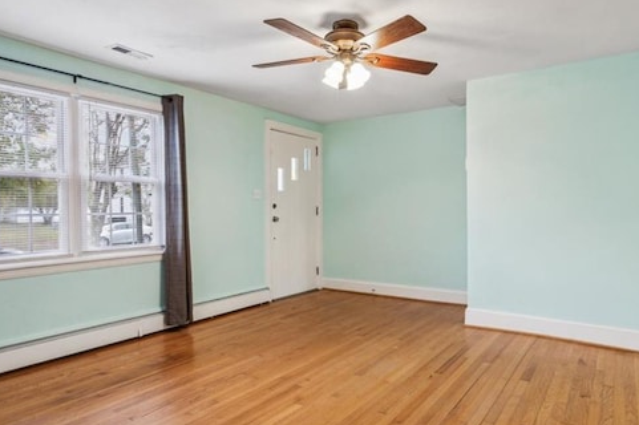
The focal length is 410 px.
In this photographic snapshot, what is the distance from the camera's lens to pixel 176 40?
3175 millimetres

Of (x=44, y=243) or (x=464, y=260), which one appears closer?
(x=44, y=243)

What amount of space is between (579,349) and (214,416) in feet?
9.56

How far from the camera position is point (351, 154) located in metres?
5.86

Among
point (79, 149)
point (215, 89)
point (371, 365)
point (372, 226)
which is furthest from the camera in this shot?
point (372, 226)

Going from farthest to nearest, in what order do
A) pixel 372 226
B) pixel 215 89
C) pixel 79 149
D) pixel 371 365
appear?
1. pixel 372 226
2. pixel 215 89
3. pixel 79 149
4. pixel 371 365

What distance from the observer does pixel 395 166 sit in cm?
544

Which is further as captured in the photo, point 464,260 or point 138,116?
point 464,260

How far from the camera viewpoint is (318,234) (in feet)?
20.1

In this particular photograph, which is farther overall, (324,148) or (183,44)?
(324,148)

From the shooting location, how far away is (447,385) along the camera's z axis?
8.80 ft

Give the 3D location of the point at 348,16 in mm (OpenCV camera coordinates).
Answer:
(197, -1275, 2636)

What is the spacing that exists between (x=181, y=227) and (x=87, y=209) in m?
0.80

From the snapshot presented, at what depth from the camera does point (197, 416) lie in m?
2.42

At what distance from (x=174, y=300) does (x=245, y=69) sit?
2.32 m

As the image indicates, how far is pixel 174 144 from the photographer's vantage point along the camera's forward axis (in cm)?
414

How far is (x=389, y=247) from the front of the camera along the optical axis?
18.0 ft

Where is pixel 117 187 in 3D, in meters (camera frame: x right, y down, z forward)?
(-1.85, -0.23, 3.94)

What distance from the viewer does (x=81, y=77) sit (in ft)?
11.9

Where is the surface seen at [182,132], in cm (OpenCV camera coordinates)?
(-135, -80, 418)

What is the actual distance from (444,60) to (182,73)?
2.43 metres

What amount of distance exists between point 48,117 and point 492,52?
3.64 metres

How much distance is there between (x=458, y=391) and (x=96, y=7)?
3386mm
